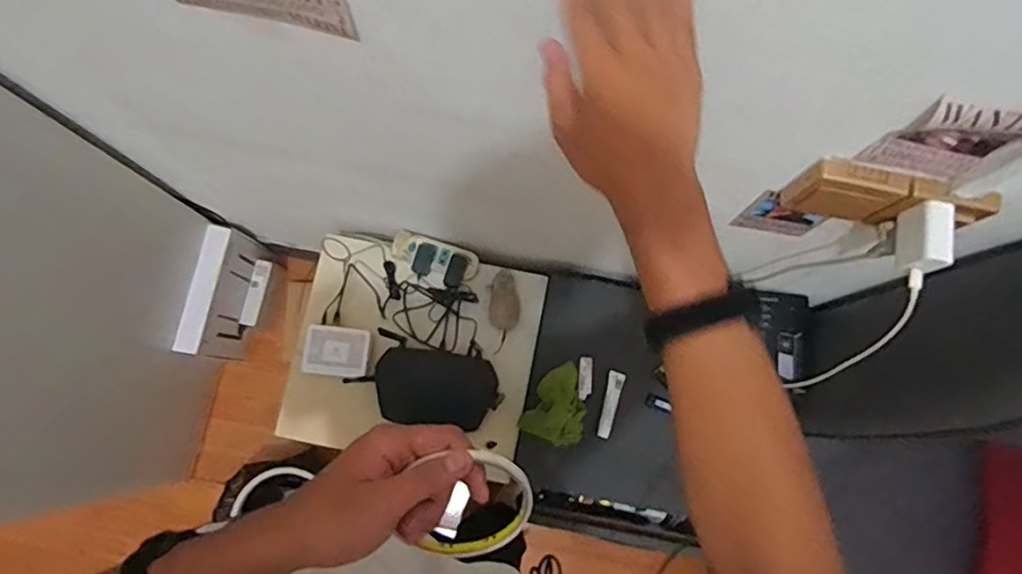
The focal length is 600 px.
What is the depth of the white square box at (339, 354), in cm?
111.1
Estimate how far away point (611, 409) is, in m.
1.089
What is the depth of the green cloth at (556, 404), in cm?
108.0
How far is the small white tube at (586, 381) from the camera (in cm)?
110.8
